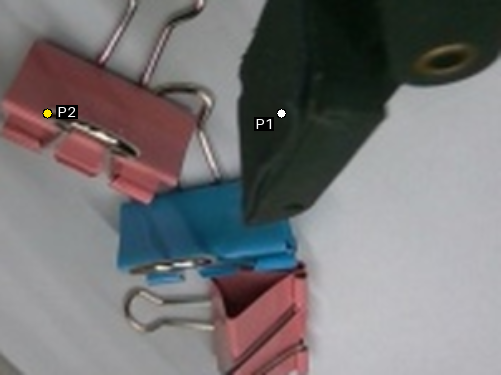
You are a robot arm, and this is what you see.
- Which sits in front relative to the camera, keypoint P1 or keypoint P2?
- Keypoint P1 is the nearer one.
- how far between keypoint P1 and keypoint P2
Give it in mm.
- It's about 69 mm.
